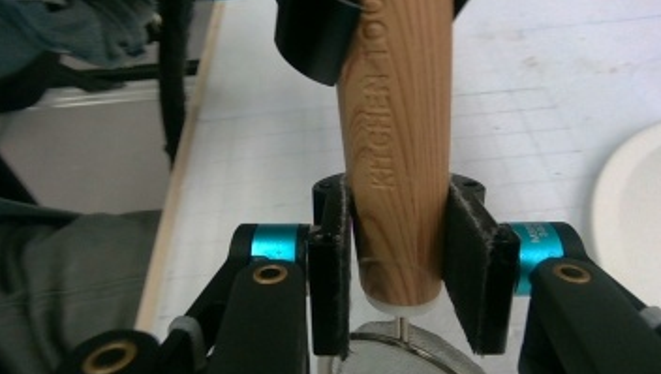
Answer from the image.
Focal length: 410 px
**Question:** Please tell me the depth of the spot at <119, 89> as seen from the camera. [centimetres] Just the number.
**Answer:** 142.6

**Question:** What's nearer the camera in this picture, the spot at <357, 106> or the spot at <626, 66>?
**Answer:** spot at <357, 106>

**Question:** Is it the case that the spot at <532, 32> is closer to the camera than the spot at <489, 119>?
**Answer:** no

**Question:** distance from camera to the spot at <40, 224> (centimetres)? Just the number.
**Answer:** 36.0

**Question:** In this picture, how far from the camera is the spot at <94, 72> (centimetres)? Just the number.
**Answer:** 143.4

**Question:** The spot at <119, 89> is how far from the spot at <94, 72> (centimetres)? Just the number.
**Answer:** 10.4

**Question:** What's the as-the-crow-flies distance from the spot at <532, 32> to the spot at <357, 106> (centimetres)? Just the number.
**Answer:** 29.8

